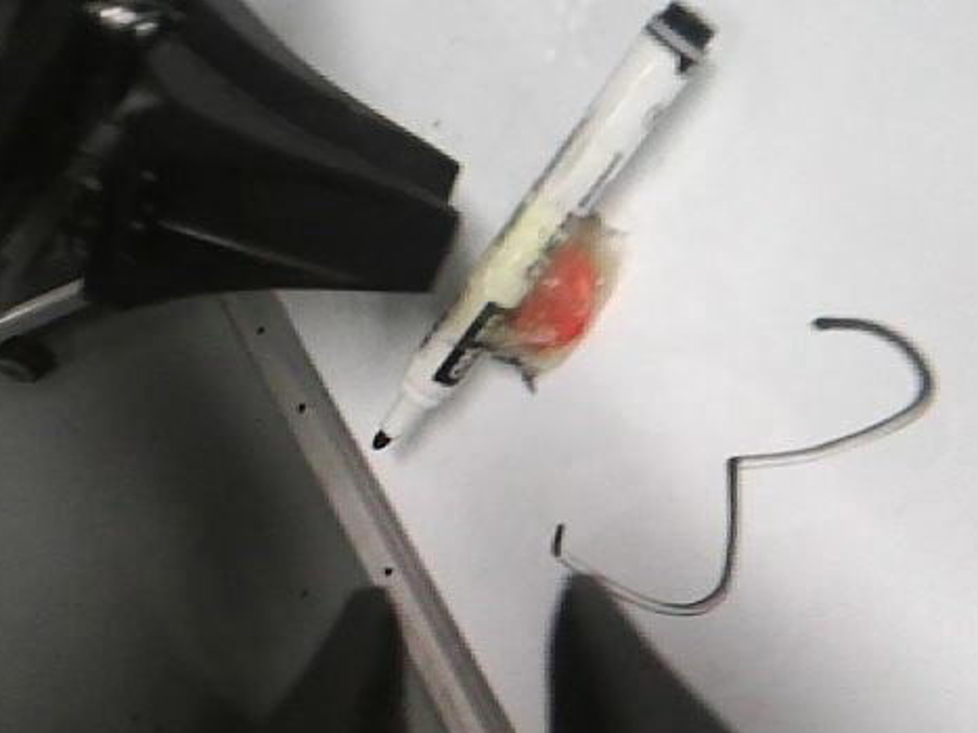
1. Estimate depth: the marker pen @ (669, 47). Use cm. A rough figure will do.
24 centimeters.
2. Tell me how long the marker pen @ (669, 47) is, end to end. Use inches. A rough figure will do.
It measures roughly 5 inches.
